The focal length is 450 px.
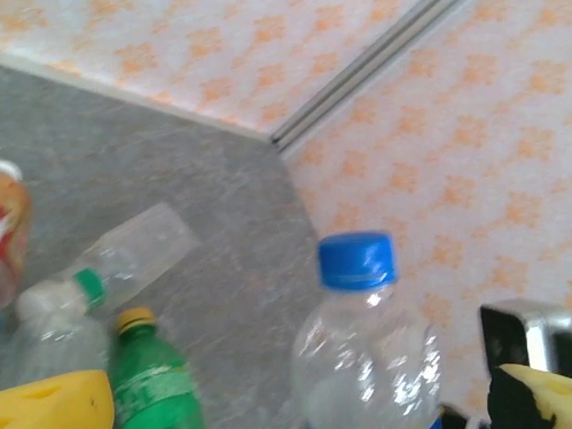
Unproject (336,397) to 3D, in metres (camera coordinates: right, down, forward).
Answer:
(0.019, 0.068, 0.166)

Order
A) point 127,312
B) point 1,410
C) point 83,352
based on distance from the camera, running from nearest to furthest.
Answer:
point 1,410 → point 83,352 → point 127,312

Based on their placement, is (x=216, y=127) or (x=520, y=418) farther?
(x=216, y=127)

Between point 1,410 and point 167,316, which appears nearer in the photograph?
point 1,410

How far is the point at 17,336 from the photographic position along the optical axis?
0.30 metres

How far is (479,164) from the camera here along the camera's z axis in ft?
2.19

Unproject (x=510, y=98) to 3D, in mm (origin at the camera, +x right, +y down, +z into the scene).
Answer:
(325, -168, 646)

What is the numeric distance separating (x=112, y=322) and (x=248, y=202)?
302 mm

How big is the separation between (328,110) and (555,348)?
2.180 ft

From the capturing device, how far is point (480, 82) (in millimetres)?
672

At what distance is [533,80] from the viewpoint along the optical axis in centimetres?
62.8

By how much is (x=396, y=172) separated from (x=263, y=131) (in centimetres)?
26.1

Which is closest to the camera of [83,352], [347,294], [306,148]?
[347,294]

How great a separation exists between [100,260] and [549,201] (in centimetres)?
56.9

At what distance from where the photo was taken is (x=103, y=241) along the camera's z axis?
373mm

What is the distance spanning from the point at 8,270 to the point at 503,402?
12.09 inches

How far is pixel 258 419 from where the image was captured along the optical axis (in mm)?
453

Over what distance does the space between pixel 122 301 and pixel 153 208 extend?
98 mm

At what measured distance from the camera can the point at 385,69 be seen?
2.503ft

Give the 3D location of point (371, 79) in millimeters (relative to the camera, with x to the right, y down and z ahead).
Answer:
(148, -231, 775)

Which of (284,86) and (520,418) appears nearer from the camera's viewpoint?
(520,418)

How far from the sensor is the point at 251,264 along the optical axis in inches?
22.99

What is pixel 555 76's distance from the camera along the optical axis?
613 mm
